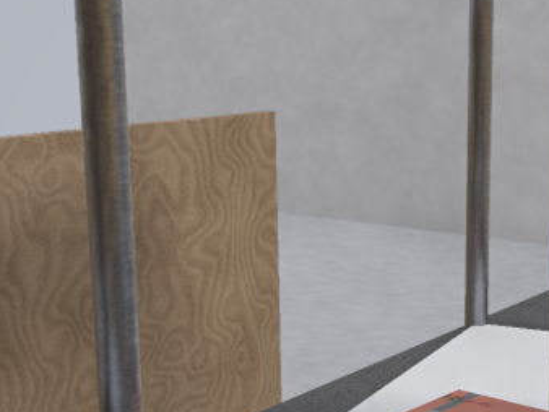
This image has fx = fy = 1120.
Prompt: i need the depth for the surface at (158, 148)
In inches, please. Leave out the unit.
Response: 44.9

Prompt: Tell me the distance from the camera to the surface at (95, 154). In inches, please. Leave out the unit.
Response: 19.1

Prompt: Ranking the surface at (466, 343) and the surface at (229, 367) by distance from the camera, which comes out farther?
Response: surface at (229, 367)

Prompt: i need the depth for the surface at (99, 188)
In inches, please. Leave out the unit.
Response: 19.2

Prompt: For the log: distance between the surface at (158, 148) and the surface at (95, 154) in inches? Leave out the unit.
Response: 25.9

